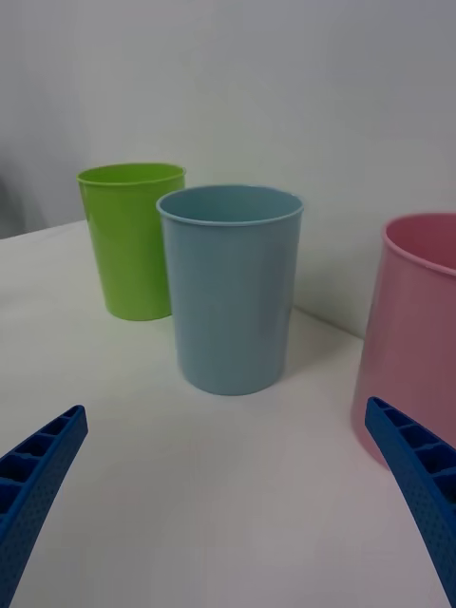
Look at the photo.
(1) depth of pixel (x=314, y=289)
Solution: 0.607 meters.
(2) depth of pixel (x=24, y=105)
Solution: 1.218 meters.
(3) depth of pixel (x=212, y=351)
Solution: 0.439 meters.
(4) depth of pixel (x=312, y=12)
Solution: 0.451 meters.
